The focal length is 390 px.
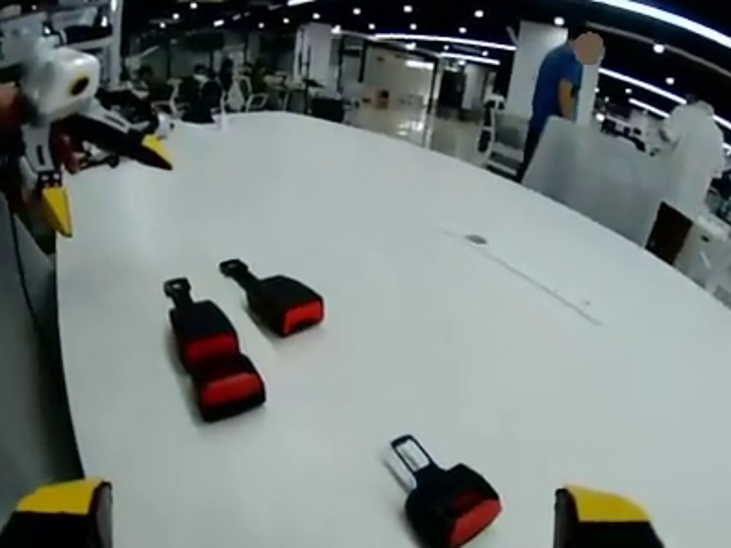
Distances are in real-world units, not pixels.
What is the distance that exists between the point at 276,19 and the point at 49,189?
7.065 m

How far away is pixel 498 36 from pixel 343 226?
6.110m

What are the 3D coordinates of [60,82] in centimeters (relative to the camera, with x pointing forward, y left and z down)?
(24.0, 26.1, -18.6)

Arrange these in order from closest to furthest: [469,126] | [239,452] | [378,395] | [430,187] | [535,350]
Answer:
[239,452]
[378,395]
[535,350]
[430,187]
[469,126]

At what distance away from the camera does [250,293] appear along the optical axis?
1.208ft

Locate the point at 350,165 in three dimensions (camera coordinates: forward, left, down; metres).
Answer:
(0.992, 0.033, -0.282)

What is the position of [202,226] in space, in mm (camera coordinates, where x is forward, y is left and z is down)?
(544, 239, -75)

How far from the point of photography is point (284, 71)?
19.282ft

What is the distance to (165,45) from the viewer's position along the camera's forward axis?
16.342 ft

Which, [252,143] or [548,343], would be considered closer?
[548,343]

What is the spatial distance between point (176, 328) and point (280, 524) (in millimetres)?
179

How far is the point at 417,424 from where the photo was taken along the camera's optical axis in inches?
11.01

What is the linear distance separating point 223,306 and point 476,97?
20.035 feet

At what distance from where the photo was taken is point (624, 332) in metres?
0.463

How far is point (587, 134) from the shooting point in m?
1.035

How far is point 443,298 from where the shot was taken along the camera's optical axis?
451 mm

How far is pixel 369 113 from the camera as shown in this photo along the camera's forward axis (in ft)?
18.289

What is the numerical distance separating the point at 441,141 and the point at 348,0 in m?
3.313

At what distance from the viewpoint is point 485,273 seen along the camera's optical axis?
53.8 cm

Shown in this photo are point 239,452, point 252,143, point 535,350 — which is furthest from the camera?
point 252,143

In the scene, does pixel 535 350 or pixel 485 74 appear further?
pixel 485 74

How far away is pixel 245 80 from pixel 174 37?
5.689 feet

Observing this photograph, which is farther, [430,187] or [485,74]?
[485,74]
